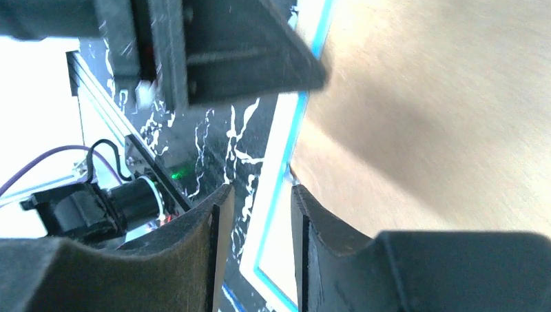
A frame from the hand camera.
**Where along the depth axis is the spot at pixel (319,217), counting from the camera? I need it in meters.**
around 0.098 m

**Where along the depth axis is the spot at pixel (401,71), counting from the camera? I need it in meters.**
around 0.141 m

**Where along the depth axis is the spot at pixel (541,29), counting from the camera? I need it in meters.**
around 0.105 m

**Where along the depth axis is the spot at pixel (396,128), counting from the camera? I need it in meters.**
around 0.152 m

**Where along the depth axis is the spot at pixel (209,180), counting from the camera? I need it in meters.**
around 0.321 m

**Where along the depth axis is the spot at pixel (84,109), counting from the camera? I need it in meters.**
around 0.568 m

